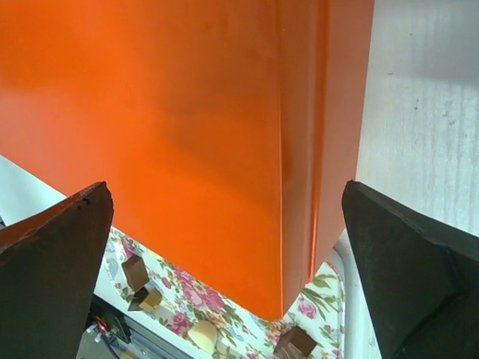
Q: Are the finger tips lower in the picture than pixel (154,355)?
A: No.
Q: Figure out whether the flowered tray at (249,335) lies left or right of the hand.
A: Right.
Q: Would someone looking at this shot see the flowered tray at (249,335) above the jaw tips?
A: No.
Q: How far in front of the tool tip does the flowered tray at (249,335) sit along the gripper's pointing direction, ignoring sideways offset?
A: About 0.6 in.
